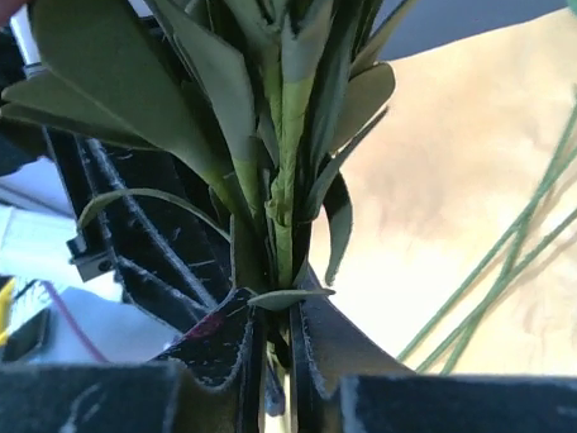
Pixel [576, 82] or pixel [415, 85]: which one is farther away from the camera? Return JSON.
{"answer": "pixel [415, 85]"}
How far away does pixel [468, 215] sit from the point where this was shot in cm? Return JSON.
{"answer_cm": 41.9}
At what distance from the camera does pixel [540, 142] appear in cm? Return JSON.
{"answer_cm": 40.2}
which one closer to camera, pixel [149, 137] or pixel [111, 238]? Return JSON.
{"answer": "pixel [149, 137]"}
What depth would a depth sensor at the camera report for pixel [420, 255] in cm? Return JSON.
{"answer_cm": 43.1}
